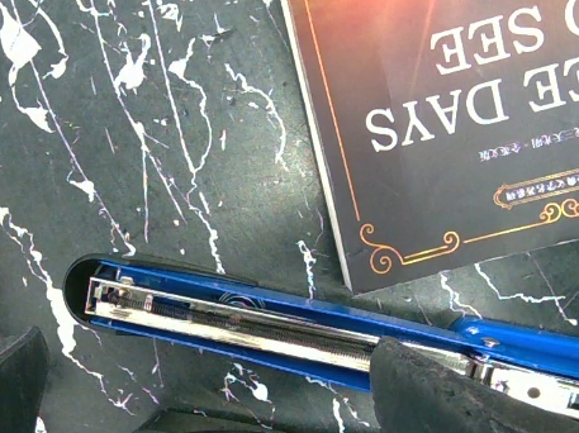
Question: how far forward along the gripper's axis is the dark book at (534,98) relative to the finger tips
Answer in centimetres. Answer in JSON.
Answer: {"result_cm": 7.3}

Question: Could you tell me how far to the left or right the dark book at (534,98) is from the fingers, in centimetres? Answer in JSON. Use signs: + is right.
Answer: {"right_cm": 10.5}

